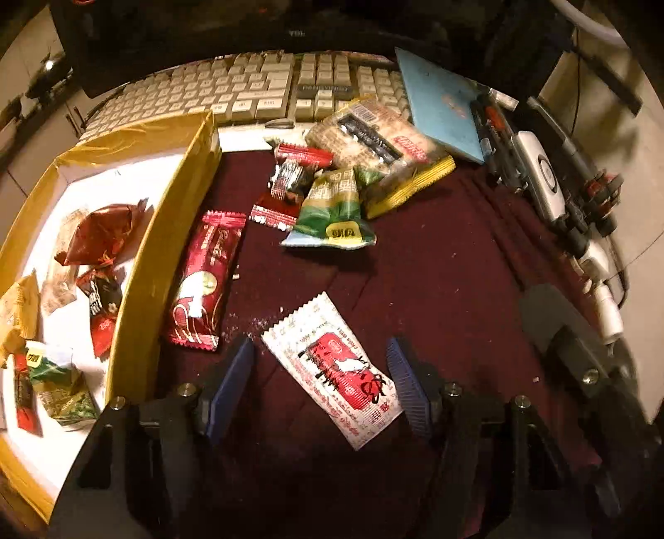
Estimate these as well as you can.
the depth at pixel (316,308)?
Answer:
About 13.1 centimetres from the camera.
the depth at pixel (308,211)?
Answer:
I'd estimate 14.1 centimetres.
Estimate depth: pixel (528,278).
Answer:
It's 14.1 centimetres away.
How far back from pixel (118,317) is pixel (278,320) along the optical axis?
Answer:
That's about 4.9 centimetres.
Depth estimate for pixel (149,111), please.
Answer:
18.7 centimetres from the camera.
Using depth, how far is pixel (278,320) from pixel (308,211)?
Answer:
Just about 6.2 centimetres.
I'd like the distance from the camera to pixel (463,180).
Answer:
The depth is 18.2 centimetres.
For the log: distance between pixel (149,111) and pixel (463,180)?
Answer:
About 31.8 centimetres apart.
